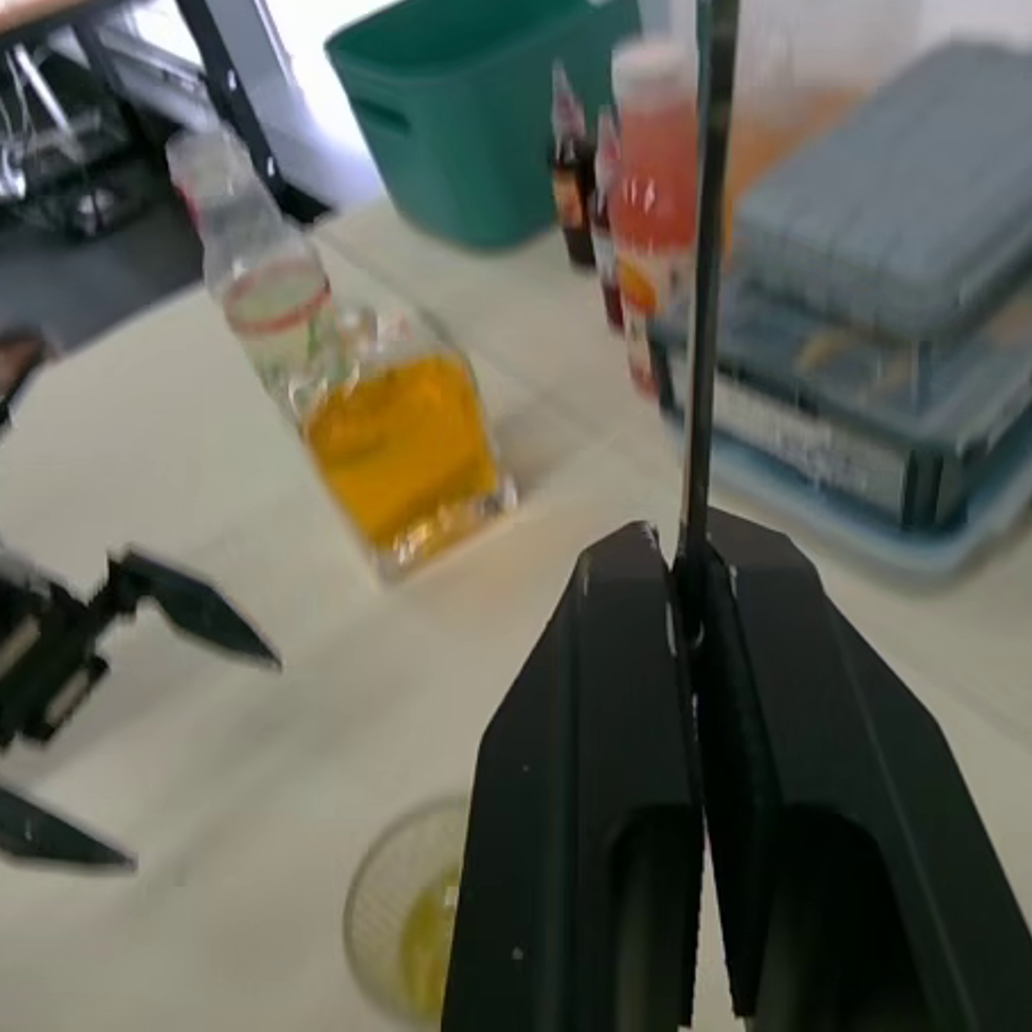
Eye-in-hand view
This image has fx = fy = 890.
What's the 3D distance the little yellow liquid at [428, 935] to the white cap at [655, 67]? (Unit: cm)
38.2 cm.
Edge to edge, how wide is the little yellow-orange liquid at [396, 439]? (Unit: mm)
81 mm.
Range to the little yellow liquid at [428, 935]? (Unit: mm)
296 mm.
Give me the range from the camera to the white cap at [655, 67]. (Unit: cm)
42.3 cm.
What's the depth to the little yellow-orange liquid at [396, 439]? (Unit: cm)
42.9 cm.
